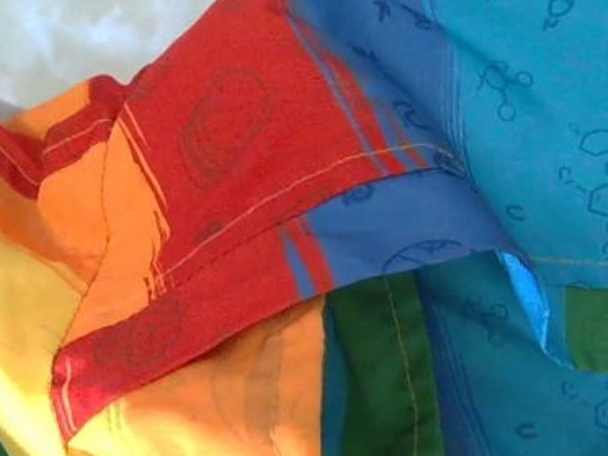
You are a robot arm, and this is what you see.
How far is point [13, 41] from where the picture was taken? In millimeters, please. 261 mm.
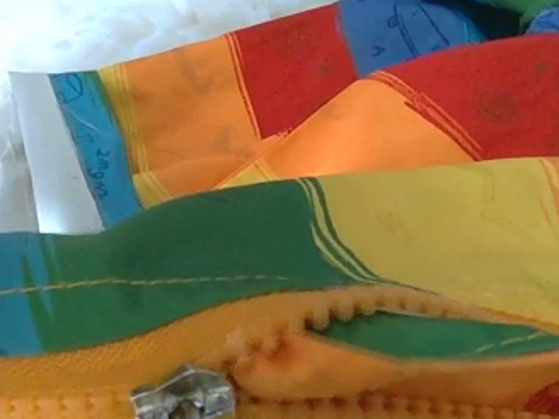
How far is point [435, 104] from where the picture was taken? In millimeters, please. 263 mm.
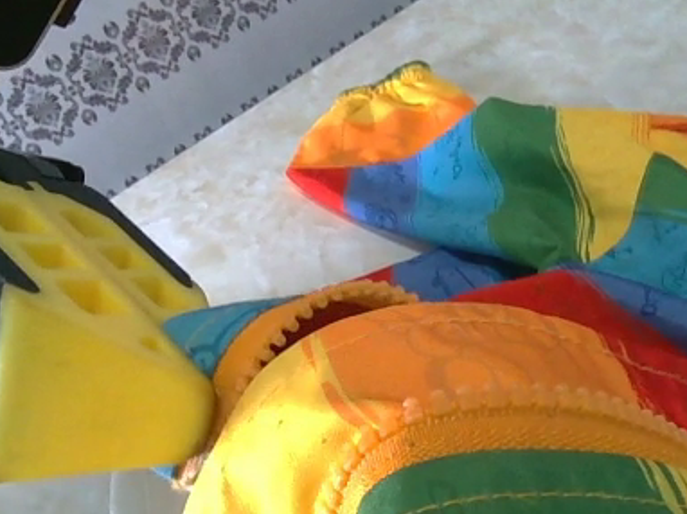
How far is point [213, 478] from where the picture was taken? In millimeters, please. 112 mm.
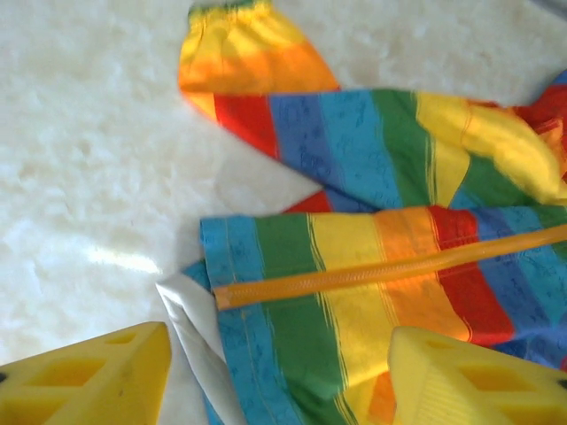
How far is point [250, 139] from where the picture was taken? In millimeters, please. 329 mm.
